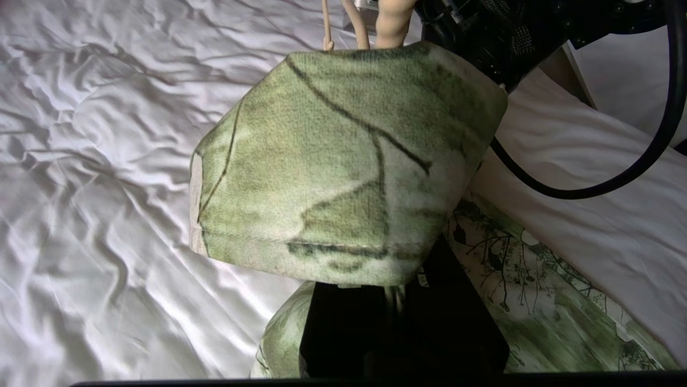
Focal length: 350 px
Find the distance between the spot at 163,102 and the spot at 46,130. Measure in m.
=> Roughly 0.134 meters.
How far off is the spot at 560,327 from whoever took this picture (m)?
=> Maybe 0.344 meters.
Estimate the camera's range to the spot at 46,130. Measure in m.
=> About 0.408 meters.
Roughly how far is the spot at 72,333 from the spot at 99,158 in the actual scene (m)?
=> About 0.189 meters.
What depth would a depth sensor at the camera report for the spot at 99,158 (m)?
=> Close to 0.397 meters.
